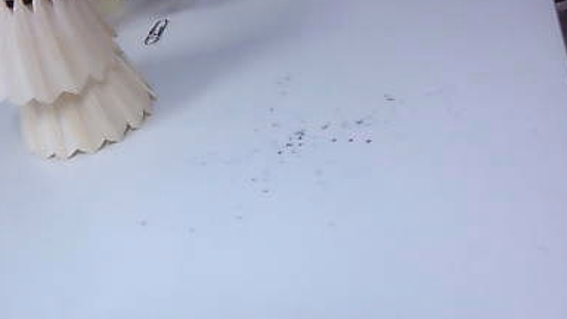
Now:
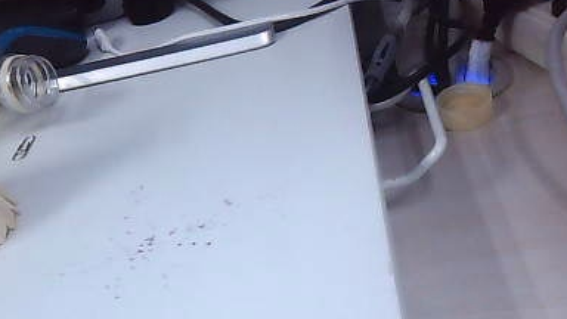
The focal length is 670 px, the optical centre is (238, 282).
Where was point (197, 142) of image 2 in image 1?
[349, 32]
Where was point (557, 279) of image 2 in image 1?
out of view
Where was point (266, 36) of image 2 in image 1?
out of view
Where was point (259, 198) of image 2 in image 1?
[426, 95]
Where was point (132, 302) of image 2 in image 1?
[282, 196]
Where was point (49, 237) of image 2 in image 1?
[188, 124]
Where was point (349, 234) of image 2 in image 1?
[539, 139]
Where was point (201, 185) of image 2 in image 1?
[357, 78]
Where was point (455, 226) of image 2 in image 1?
out of view
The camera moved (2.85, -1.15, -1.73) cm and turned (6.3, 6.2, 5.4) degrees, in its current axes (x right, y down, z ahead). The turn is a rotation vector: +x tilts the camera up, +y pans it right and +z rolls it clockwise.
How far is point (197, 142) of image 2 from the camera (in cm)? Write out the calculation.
Match in image 1: (349, 32)
Lens distortion: small
Corrected for the turn = (349, 32) rotated by (-6.3, -6.2, -5.4) degrees = (254, 109)
Shift in x = 254 − 197 = 57 px
Pixels from centre = 254 − 238 = 16 px
Depth = (focal length × move right − pixels from centre × move ahead) ÷ shift = (670 × 2.85 − 16 × (-1.73)) ÷ 57 = (1909.5 − (-27.68)) ÷ 57 = 1937.18 ÷ 57 = 34.0 cm
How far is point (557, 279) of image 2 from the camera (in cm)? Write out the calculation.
Match in image 1: out of view, so can't triangulate
Estimated depth ≈ 28.9 cm
